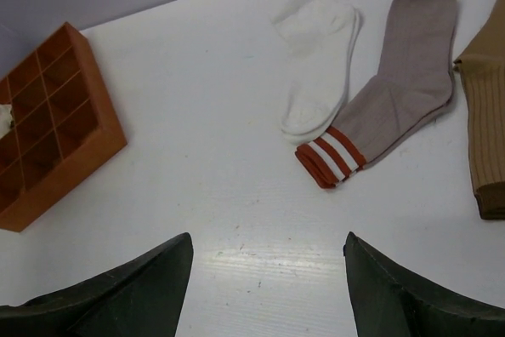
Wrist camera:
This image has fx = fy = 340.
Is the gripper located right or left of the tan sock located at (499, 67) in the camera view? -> left
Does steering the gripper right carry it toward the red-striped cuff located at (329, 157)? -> yes
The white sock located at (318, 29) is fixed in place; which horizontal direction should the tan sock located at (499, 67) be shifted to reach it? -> left
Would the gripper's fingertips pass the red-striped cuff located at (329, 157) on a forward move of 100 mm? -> no
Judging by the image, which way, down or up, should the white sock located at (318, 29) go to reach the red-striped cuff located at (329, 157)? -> down
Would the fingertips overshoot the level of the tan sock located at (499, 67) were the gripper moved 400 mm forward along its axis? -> yes
